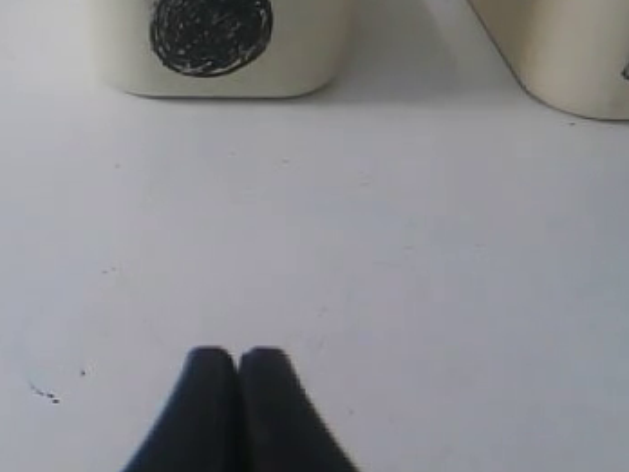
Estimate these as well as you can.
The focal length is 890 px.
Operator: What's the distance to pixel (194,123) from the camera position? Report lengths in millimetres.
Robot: 493
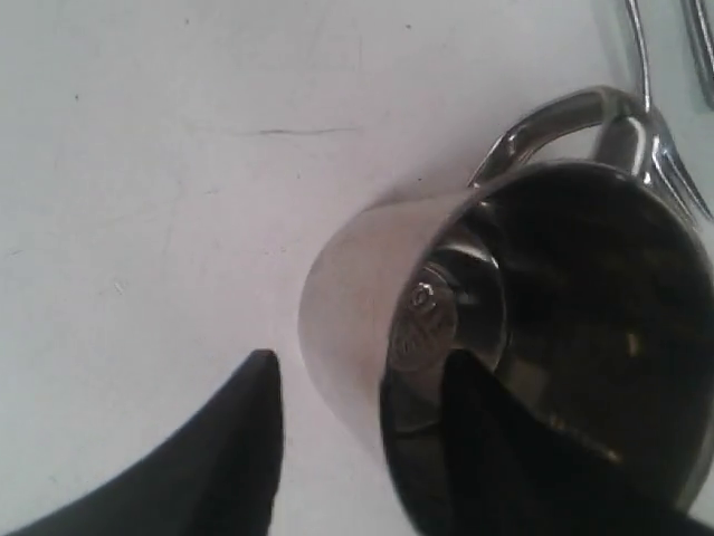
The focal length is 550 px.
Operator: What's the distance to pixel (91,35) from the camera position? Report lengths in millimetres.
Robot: 147
